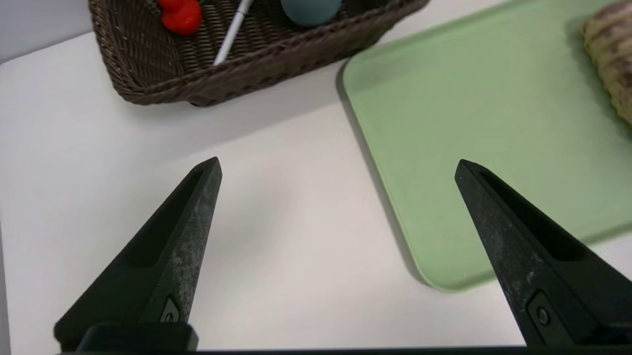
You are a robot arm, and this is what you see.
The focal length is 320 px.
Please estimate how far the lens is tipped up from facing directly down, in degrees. 15°
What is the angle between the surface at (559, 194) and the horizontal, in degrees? 0°
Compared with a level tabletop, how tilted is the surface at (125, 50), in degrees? 77°
